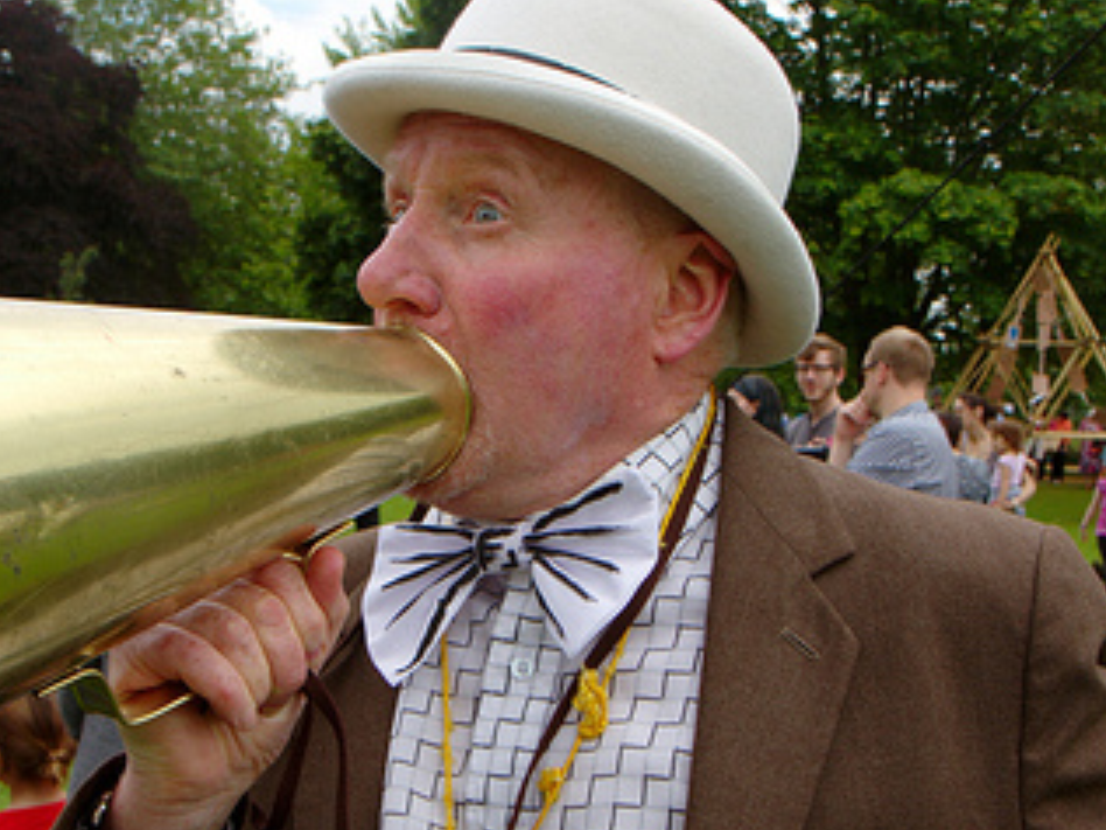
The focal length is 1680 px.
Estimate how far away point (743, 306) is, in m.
0.88
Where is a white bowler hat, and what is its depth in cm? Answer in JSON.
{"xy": [621, 106], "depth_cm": 75.5}
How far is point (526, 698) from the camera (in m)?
0.82
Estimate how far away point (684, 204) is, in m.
0.80
